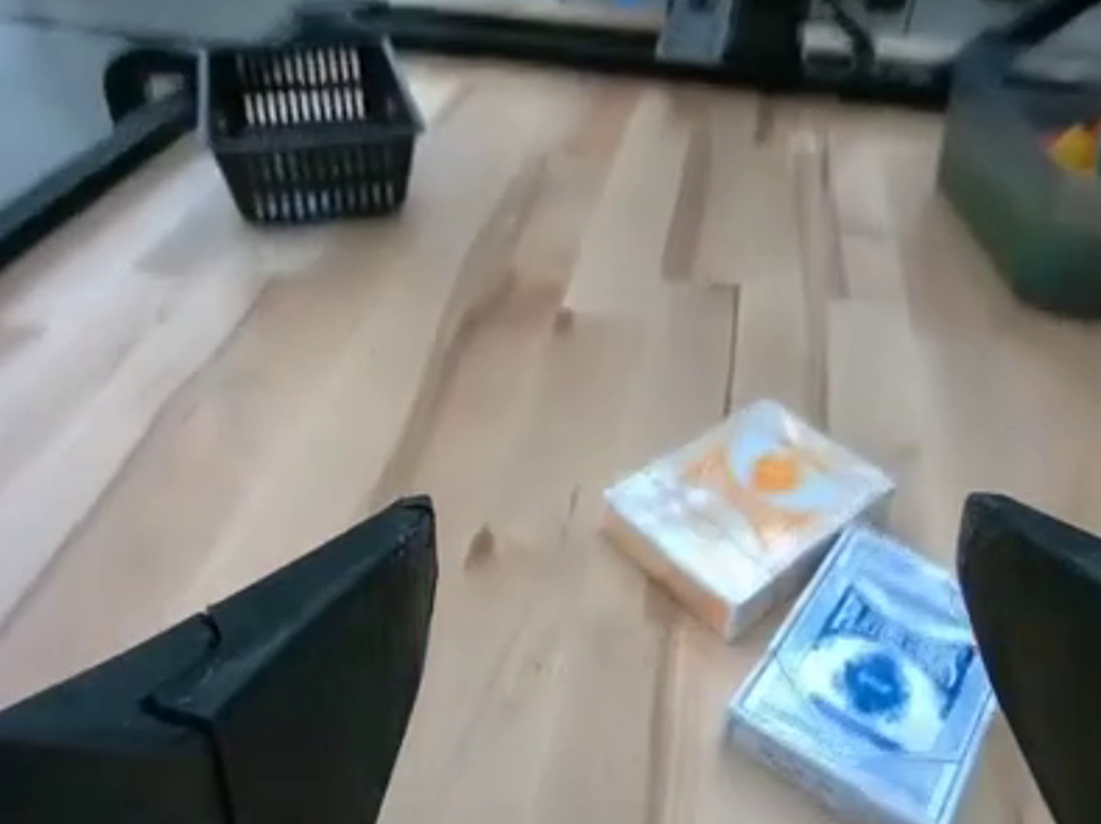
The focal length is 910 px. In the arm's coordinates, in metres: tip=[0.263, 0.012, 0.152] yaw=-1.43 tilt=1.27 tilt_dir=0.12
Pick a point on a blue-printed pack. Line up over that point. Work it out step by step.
Blue-printed pack: at (859, 710)
Going straight down, the gripper lands: below the picture
Offset right in the picture: about 0.066 m
Offset up in the picture: about 0.073 m
Picture right, in the arm's axes = (cos(yaw), sin(yaw)) = (cos(-1.43), sin(-1.43)) = (0.140, -0.990)
Picture up, in the arm's axes = (-sin(yaw), cos(yaw)) = (0.990, 0.140)
Move = offset right * picture right + offset up * picture up = 0.066 * (0.140, -0.990) + 0.073 * (0.990, 0.140) = (0.082, -0.055) m
Goal = tip + move = (0.263, 0.012) + (0.082, -0.055) = (0.345, -0.043) m
Distance to move = sqrt(0.082^2 + (-0.055)^2) = 0.099 m
Lined up before moving (within 0.02 m)? 0.099 >= 0.02, so no
